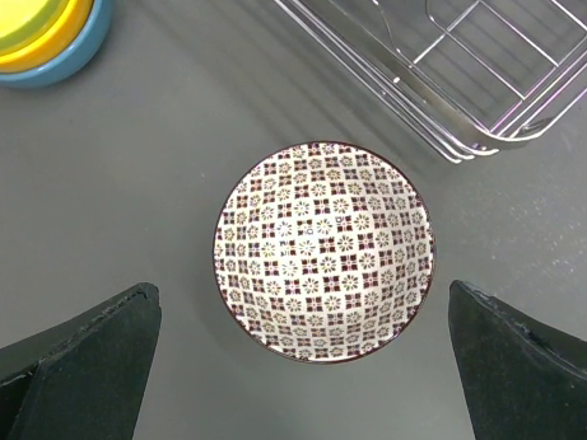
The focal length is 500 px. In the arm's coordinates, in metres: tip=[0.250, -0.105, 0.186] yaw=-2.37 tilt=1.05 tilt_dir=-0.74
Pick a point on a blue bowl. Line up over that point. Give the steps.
Blue bowl: pixel (75, 57)
Where the gripper would land: (325, 305)
Offset right in the picture ≈ -0.159 m
Offset up in the picture ≈ 0.156 m
Picture right, in the arm's axes = (cos(yaw), sin(yaw)) = (cos(-2.37), sin(-2.37)) = (-0.717, -0.697)
Picture up, in the arm's axes = (-sin(yaw), cos(yaw)) = (0.697, -0.717)
Move = offset right × picture right + offset up × picture up = -0.159 × (-0.717, -0.697) + 0.156 × (0.697, -0.717) = (0.223, -0.001) m
Target = tip + move = (0.250, -0.105) + (0.223, -0.001) = (0.473, -0.106) m
Distance to move = √(0.223² + (-0.001)²) = 0.223 m
Lined up already (within 0.02 m)? 0.223 ≥ 0.02, so no
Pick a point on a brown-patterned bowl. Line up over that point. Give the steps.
Brown-patterned bowl: pixel (324, 248)
Where the gripper would land: (325, 305)
Offset right in the picture ≈ -0.001 m
Offset up in the picture ≈ 0.029 m
Picture right, in the arm's axes = (cos(yaw), sin(yaw)) = (cos(-2.37), sin(-2.37)) = (-0.717, -0.697)
Picture up, in the arm's axes = (-sin(yaw), cos(yaw)) = (0.697, -0.717)
Move = offset right × picture right + offset up × picture up = -0.001 × (-0.717, -0.697) + 0.029 × (0.697, -0.717) = (0.021, -0.020) m
Target = tip + move = (0.250, -0.105) + (0.021, -0.020) = (0.271, -0.125) m
Distance to move = √(0.021² + (-0.020)²) = 0.029 m
Lined up already (within 0.02 m)? 0.029 ≥ 0.02, so no
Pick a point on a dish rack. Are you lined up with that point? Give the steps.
Dish rack: pixel (479, 55)
Where the gripper would land: (325, 305)
Offset right in the picture ≈ 0.099 m
Offset up in the picture ≈ 0.165 m
Picture right, in the arm's axes = (cos(yaw), sin(yaw)) = (cos(-2.37), sin(-2.37)) = (-0.717, -0.697)
Picture up, in the arm's axes = (-sin(yaw), cos(yaw)) = (0.697, -0.717)
Move = offset right × picture right + offset up × picture up = 0.099 × (-0.717, -0.697) + 0.165 × (0.697, -0.717) = (0.044, -0.187) m
Target = tip + move = (0.250, -0.105) + (0.044, -0.187) = (0.294, -0.292) m
Distance to move = √(0.044² + (-0.187)²) = 0.192 m
Lined up (within 0.02 m)? 0.192 ≥ 0.02, so no
